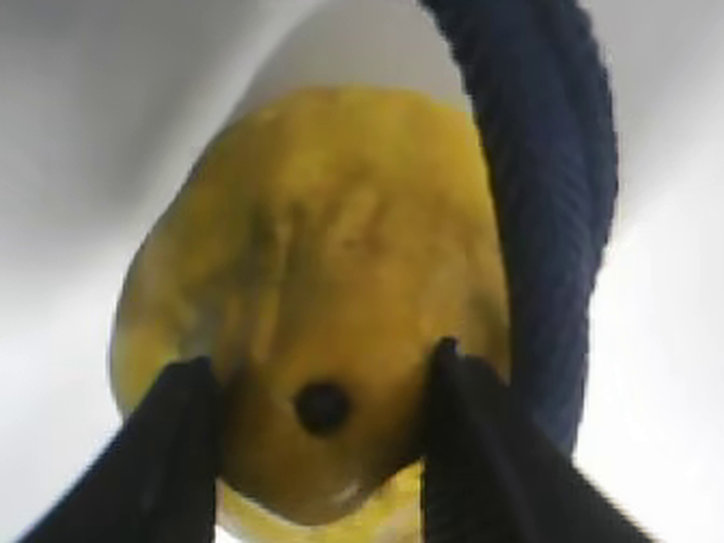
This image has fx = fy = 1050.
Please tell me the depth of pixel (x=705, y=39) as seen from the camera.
177 millimetres
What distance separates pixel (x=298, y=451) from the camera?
115 millimetres
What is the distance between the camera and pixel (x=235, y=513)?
138 millimetres
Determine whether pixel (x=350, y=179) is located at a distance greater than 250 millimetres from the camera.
nope
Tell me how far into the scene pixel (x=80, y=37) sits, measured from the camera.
179 millimetres
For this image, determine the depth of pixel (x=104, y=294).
200 millimetres
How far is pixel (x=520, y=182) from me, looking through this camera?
114 millimetres
